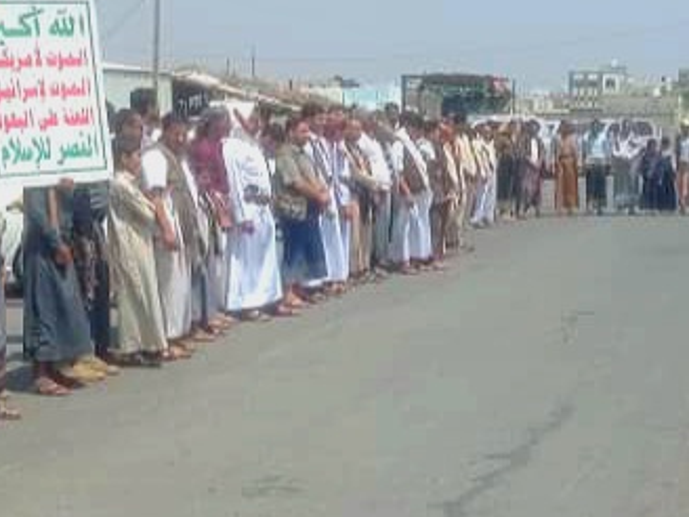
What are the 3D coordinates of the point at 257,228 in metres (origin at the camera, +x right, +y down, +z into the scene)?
(-0.75, -0.27, 15.13)

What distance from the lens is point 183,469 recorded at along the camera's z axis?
27.9 feet

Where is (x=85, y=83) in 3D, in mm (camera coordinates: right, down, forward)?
(-1693, -1168, 11578)

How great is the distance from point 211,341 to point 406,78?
4275 centimetres

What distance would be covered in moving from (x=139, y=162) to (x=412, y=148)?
25.9 ft

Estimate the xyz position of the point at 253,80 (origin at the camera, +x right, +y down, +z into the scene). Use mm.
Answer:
(-3292, -6550, 63279)

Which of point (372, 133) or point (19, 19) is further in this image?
point (372, 133)

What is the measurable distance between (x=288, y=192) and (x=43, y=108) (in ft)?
16.2

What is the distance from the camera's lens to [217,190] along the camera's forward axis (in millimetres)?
14519

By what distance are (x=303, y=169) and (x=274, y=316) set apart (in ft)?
5.08

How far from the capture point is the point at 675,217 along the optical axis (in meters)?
30.2

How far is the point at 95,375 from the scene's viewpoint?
11765 millimetres

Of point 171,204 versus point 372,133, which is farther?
point 372,133

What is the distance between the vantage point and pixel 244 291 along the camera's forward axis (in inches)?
595

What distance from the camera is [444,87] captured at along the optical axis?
179ft

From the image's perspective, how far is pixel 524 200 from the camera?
32537 mm

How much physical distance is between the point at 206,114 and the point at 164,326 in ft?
8.64

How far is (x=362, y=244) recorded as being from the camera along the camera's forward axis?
18838 millimetres

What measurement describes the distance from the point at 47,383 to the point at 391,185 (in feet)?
27.5

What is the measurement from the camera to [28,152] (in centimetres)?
1110
